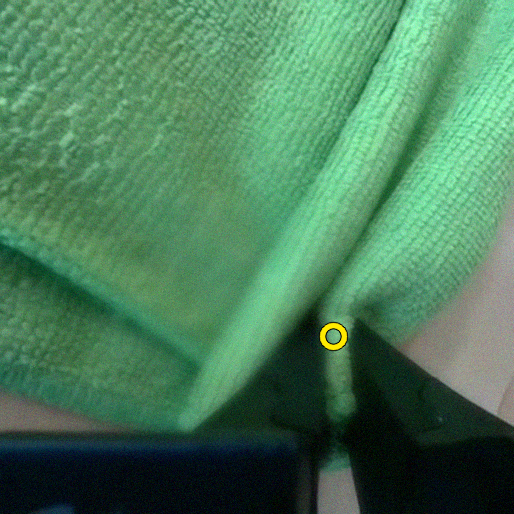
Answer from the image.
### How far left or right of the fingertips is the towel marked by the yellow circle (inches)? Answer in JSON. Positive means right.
{"right_in": -0.1}

